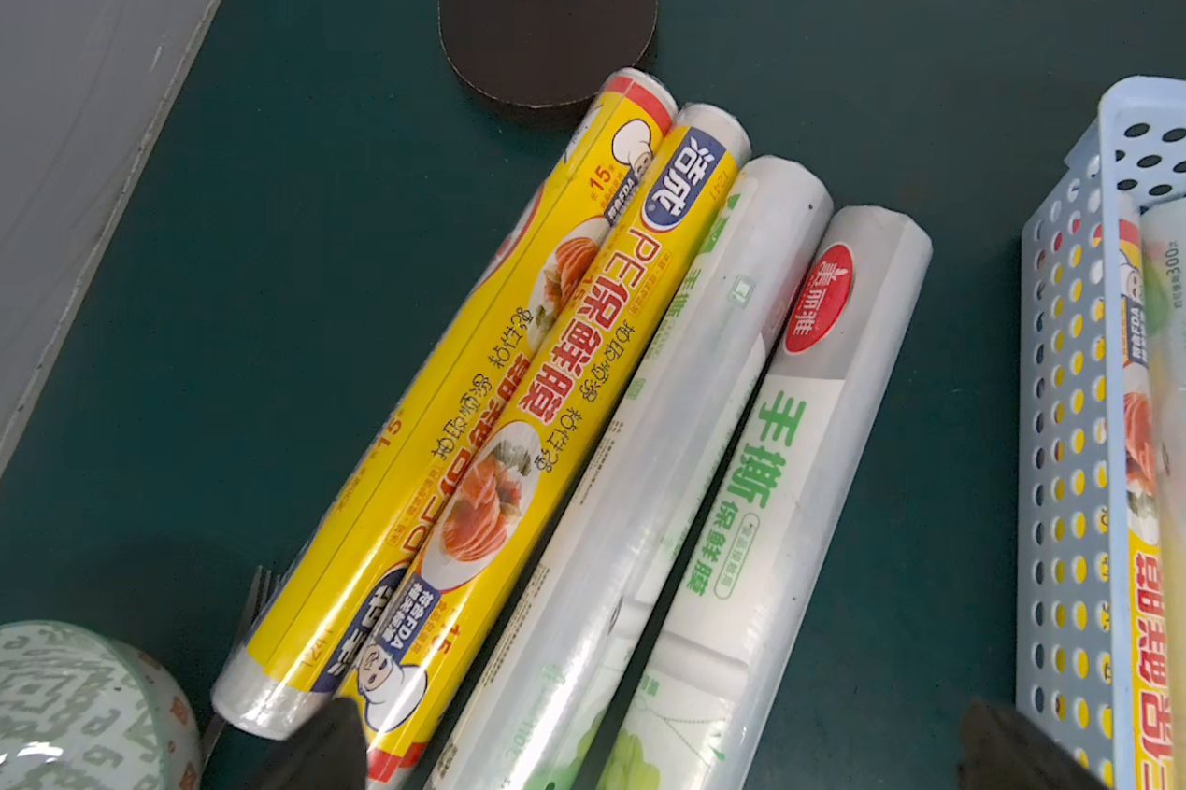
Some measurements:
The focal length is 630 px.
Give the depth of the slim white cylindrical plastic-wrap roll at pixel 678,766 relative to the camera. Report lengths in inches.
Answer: about 8.5 inches
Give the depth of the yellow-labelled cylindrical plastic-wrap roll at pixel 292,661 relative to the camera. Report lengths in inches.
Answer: about 9.3 inches
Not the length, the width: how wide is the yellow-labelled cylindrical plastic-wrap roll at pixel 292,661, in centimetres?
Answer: about 3.7 centimetres
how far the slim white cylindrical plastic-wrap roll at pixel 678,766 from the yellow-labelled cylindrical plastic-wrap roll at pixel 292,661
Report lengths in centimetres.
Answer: about 14.8 centimetres
